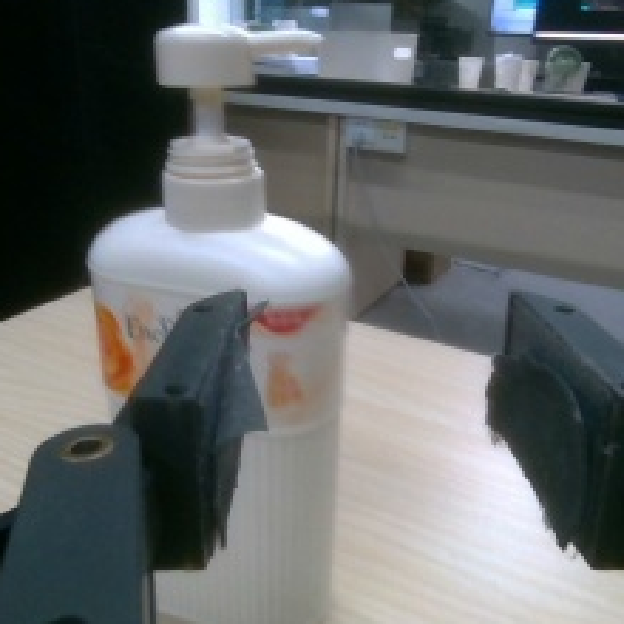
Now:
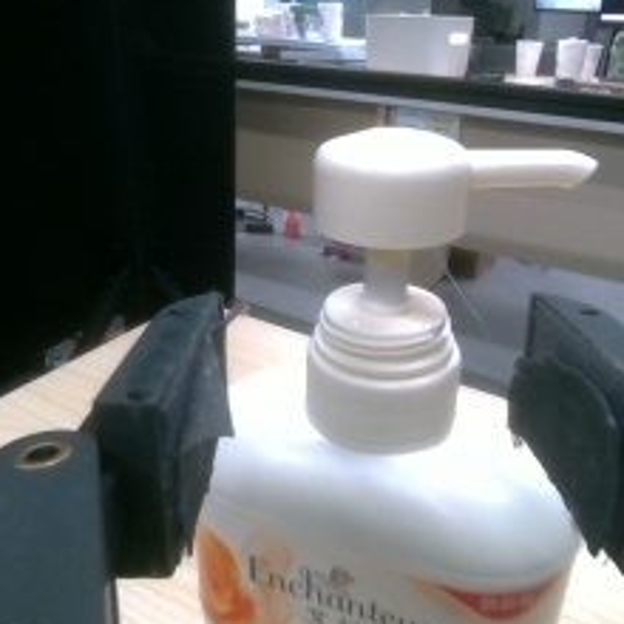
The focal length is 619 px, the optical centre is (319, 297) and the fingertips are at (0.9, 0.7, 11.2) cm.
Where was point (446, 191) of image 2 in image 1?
[228, 52]
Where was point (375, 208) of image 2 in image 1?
[186, 60]
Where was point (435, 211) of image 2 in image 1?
[224, 64]
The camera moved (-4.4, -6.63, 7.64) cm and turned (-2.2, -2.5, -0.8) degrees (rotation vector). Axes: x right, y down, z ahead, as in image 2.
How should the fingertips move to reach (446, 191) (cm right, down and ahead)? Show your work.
Match in image 1: (228, 52)
Lens distortion: small
With the camera's turn undone = (228, 52) rotated by (2.2, 2.5, 0.8) degrees = (258, 24)
Shift in x = 258 − 446 = -188 px
Pixels from centre = 258 − 319 = -61 px
Depth = (focal length × move right − pixels from centre × move ahead) ÷ shift = (619 × (-4.4) − (-61) × 7.64) ÷ (-188) = (-2723.6 − (-466.04)) ÷ (-188) = -2257.56 ÷ (-188) = 12.0 cm
Right of the camera = (x − centre x) × depth ÷ focal length = (446 − 319) × 12.0 ÷ 619 = 2.5 cm
Down from the camera = (y − centre y) × depth ÷ focal length = (191 − 297) × 12.0 ÷ 619 = -2.1 cm
From the fingertips = (right, down, depth) − fingertips = (2.5, -2.1, 12.0) − (0.9, 0.7, 11.2) = (1.6, -2.8, 0.8) cm
If I closed now, would that point be between the fingertips? no
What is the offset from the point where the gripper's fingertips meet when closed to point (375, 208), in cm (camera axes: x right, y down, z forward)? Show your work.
Match in image 1: (186, 60)
Lens distortion: small
With the camera's turn undone = (186, 60) rotated by (2.2, 2.5, 0.8) degrees = (216, 33)
Shift in y = 33 − 208 = -175 px
Pixels from centre = 33 − 297 = -264 px
Depth = (focal length × move down − pixels from centre × move ahead) ÷ shift = (619 × (-6.63) − (-264) × 7.64) ÷ (-175) = (-4103.97 − (-2016.96)) ÷ (-175) = -2087.01 ÷ (-175) = 11.9 cm
Right of the camera = (x − centre x) × depth ÷ focal length = (375 − 319) × 11.9 ÷ 619 = 1.1 cm
Down from the camera = (y − centre y) × depth ÷ focal length = (208 − 297) × 11.9 ÷ 619 = -1.7 cm
From the fingertips = (right, down, depth) − fingertips = (1.1, -1.7, 11.9) − (0.9, 0.7, 11.2) = (0.2, -2.4, 0.7) cm
If I closed now, would that point be between the fingertips? no
